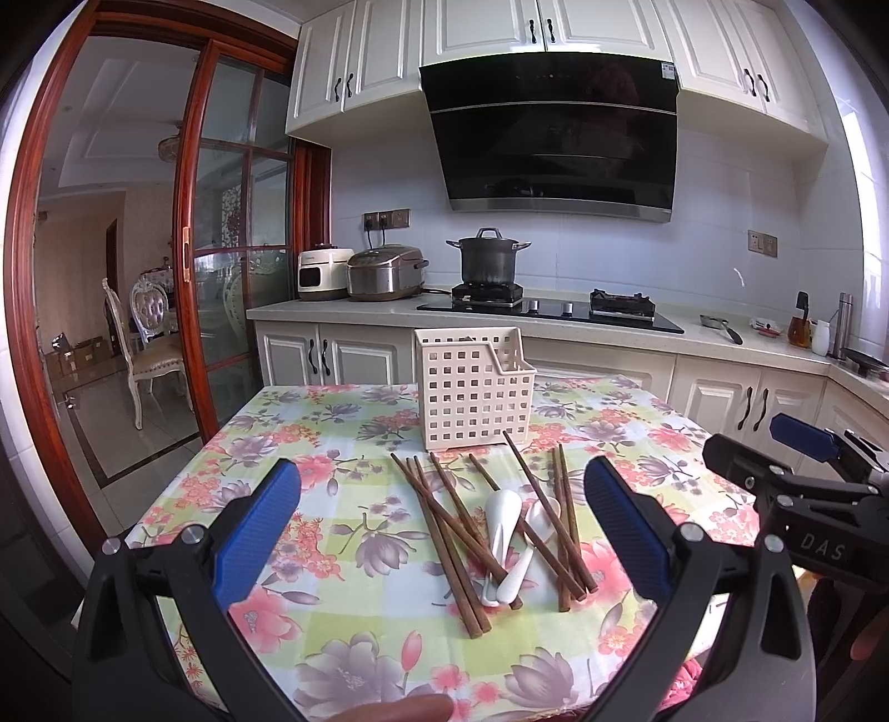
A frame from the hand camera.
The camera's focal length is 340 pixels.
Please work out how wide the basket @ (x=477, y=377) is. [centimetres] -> 14.7 cm
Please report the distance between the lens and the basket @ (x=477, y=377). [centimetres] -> 41.7 cm
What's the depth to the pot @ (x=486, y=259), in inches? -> 42.6 in
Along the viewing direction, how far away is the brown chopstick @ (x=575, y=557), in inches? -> 9.5 in
